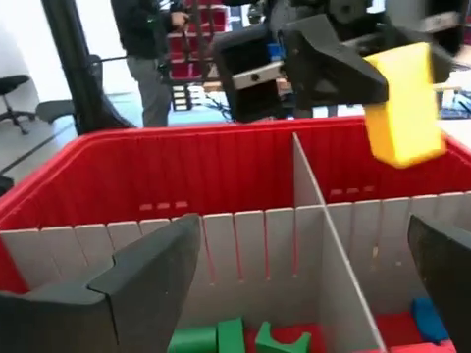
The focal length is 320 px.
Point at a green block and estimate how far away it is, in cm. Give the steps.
Pixel: (230, 327)
Opposite edges: (218, 336), (243, 335)
Size in the image = sqrt((243 - 218)^2 + (336 - 335)^2) = 25 px
Actual size ≈ 3.0 cm
Depth = focal length * actual size / size in the image = 320 * 3.0 / 25 = 38.4 cm
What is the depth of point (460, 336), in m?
0.081
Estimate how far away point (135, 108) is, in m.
3.388
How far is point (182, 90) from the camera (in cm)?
241.7
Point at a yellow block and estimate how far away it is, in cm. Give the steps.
Pixel: (404, 132)
Opposite edges: (392, 49), (409, 165)
Size in the image = sqrt((409 - 392)^2 + (165 - 49)^2) = 117 px
Actual size ≈ 6.5 cm
Depth = focal length * actual size / size in the image = 320 * 6.5 / 117 = 17.8 cm
